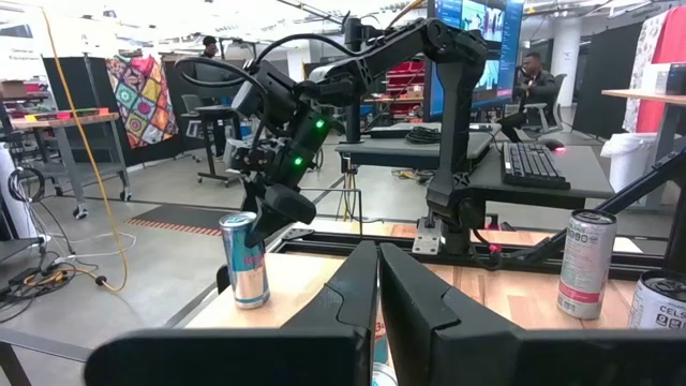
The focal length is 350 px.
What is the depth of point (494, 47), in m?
1.174
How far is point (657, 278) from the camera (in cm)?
33.9
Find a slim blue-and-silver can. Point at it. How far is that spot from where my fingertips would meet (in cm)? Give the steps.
Where the fingertips would meet: pixel (378, 256), depth ≈ 11.0 cm
Slim blue-and-silver can: pixel (244, 263), depth ≈ 49.3 cm
Ahead = object depth − fingertip depth = 49.3 − 11.0 = 38.3 cm
Right of the fingertips ≈ -15.4 cm
Down from the fingertips ≈ 7.6 cm
Straight-line distance = √(ahead² + right² + down²) = √(38.3² + (-15.4)² + 7.6²) = 42.0 cm
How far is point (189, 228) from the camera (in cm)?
307.7
